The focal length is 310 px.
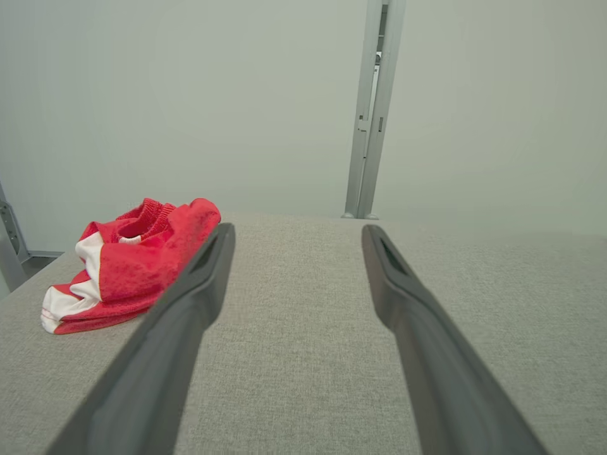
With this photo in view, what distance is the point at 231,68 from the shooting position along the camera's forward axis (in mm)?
701

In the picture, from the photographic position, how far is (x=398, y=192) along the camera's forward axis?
845 millimetres

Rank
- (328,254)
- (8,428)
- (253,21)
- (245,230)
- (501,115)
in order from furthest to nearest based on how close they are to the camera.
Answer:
(501,115)
(253,21)
(245,230)
(328,254)
(8,428)

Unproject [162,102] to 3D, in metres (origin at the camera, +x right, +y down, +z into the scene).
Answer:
(-0.348, -0.312, 0.730)

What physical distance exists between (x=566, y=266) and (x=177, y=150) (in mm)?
816

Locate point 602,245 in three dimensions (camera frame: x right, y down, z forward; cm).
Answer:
(47.7, 2.9, 49.5)

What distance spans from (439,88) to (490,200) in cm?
34.3

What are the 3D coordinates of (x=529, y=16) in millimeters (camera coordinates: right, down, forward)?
(495, -463, 655)

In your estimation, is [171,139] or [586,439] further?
[171,139]

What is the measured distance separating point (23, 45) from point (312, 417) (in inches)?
38.88

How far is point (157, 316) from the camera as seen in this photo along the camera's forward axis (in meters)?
0.07

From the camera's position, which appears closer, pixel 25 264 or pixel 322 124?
pixel 322 124

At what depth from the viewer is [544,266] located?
415mm

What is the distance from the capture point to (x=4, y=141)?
76.4 cm

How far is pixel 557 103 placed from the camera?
738mm

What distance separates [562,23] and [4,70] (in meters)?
1.32

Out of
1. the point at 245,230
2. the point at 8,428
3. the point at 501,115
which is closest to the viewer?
the point at 8,428

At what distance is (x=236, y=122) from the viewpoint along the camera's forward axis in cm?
75.8

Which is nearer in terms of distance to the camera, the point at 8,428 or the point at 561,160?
the point at 8,428

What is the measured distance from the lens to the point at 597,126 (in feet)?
2.50

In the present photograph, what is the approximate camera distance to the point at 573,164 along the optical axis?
0.81 meters

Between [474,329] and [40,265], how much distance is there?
1206mm

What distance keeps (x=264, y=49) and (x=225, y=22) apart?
0.10 metres
